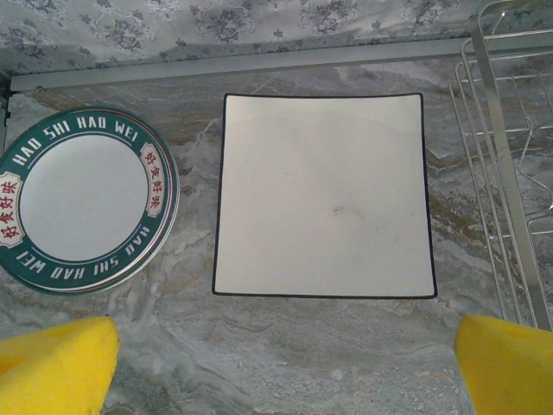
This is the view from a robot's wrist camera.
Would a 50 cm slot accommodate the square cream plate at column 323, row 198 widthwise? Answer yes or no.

Yes.

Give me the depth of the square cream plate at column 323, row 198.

Looks like 36.4 cm.

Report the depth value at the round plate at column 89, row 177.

35.0 cm.

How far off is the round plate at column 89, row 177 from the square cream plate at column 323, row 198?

I get 24.6 cm.

